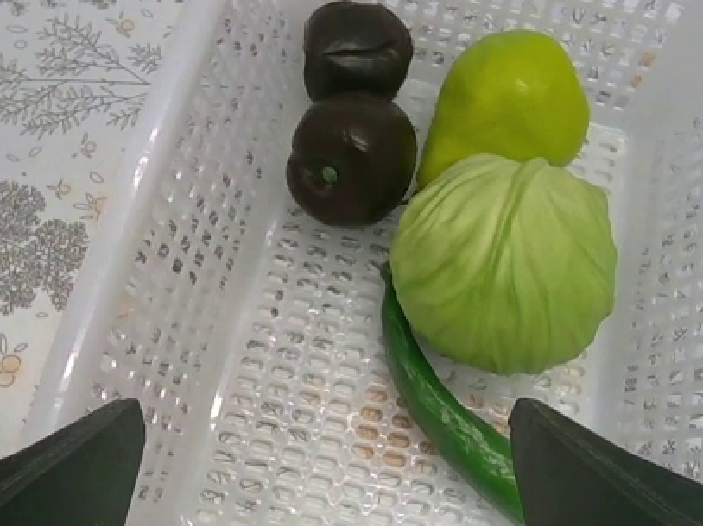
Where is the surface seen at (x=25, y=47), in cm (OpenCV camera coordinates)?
(-19.0, -12.5, 40.0)

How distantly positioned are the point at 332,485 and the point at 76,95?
0.260 meters

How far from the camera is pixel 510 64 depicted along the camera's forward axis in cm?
32.4

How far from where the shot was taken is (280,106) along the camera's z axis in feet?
1.210

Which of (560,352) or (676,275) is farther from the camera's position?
(676,275)

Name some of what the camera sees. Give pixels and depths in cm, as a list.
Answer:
- green pear (512,90): 32.3 cm
- green pod (443,409): 30.3 cm

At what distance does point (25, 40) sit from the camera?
15.81 inches

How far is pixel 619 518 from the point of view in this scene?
9.1cm

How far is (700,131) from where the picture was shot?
34.5 centimetres

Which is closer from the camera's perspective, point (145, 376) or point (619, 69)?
point (145, 376)

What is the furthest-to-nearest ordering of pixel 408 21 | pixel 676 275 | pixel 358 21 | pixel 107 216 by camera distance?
1. pixel 408 21
2. pixel 358 21
3. pixel 676 275
4. pixel 107 216

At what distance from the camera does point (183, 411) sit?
0.307m

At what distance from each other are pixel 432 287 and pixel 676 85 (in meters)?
0.184

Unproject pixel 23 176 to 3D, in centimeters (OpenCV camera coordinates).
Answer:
(-17.9, -4.7, 36.9)

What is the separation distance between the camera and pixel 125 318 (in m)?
0.252

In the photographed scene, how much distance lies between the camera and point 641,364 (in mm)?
325

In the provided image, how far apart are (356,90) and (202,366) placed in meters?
0.155

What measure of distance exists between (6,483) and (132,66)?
1.147 ft
